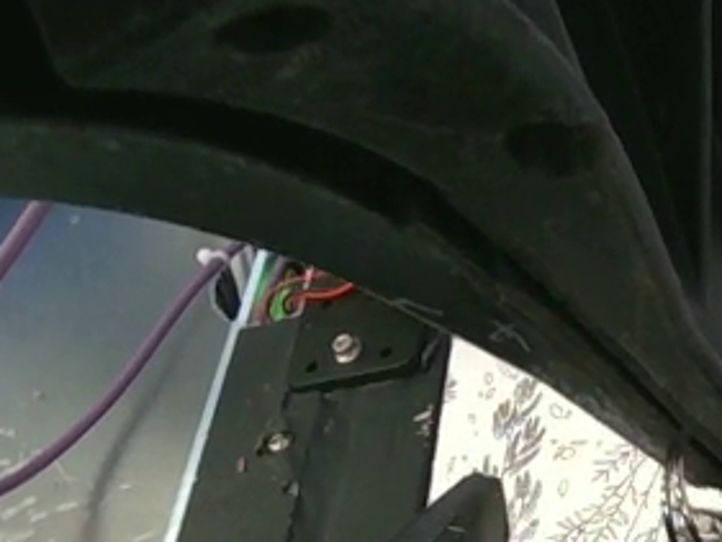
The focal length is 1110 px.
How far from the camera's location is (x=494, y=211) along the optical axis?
113 mm

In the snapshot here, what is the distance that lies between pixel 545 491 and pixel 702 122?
339 mm

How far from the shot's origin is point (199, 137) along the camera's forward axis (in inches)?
3.98

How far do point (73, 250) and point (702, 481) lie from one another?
24.64 inches

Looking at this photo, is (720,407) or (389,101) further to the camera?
(720,407)

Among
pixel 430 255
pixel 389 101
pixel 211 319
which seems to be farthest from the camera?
pixel 211 319

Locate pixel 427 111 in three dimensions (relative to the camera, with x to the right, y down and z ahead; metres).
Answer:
(0.006, -0.013, 0.097)

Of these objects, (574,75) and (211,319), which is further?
(211,319)

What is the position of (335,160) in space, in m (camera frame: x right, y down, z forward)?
(-0.002, -0.010, 0.110)

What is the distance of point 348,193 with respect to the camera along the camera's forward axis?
0.367 feet

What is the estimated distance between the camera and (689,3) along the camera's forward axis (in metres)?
0.126

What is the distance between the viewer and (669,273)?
12.0 centimetres

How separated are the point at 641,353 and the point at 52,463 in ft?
1.717

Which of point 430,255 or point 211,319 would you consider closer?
point 430,255

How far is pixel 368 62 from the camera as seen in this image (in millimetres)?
87

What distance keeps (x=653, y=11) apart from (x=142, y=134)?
0.204 feet

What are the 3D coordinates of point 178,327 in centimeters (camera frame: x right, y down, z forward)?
(-9.2, 3.1, 63.8)

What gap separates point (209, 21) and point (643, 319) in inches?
2.56

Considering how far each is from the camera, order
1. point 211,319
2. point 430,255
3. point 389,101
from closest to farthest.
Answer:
point 389,101 < point 430,255 < point 211,319

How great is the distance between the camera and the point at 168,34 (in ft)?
0.257

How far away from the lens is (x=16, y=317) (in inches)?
28.37

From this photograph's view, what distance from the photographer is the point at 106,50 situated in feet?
0.262
